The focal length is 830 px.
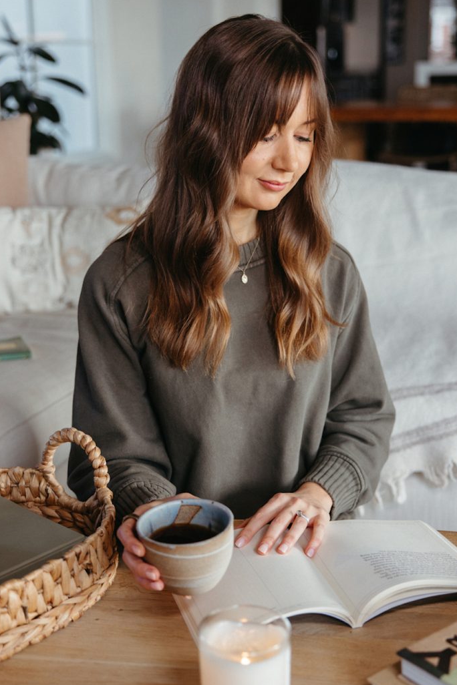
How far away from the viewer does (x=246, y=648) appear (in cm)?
65

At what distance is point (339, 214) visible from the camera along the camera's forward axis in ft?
6.90

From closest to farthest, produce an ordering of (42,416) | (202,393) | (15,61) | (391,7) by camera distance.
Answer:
(202,393) < (42,416) < (15,61) < (391,7)

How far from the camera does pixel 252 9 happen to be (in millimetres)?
6200

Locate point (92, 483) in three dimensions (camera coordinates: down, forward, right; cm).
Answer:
(19, 113, -19)

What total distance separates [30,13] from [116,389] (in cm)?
401

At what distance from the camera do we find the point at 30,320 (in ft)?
7.29

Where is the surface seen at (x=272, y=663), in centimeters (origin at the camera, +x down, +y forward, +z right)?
(25, 64, 3)

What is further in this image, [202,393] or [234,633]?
[202,393]

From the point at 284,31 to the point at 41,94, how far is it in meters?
3.93

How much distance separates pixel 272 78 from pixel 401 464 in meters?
0.85

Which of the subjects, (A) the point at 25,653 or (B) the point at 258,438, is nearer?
(A) the point at 25,653

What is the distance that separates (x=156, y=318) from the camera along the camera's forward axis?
1.13 metres

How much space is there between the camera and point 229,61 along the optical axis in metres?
1.05

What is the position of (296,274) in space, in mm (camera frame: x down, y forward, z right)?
(-96, 1184, 96)

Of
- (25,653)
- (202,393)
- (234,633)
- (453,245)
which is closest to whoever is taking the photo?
(234,633)

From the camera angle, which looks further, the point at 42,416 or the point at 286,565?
the point at 42,416

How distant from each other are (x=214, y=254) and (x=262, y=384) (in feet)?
0.66

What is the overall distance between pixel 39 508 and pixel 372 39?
9162 millimetres

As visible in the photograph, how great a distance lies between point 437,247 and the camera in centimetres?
206

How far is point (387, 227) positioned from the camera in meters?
2.12

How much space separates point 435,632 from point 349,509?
0.42 meters

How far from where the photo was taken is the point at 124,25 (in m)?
5.01
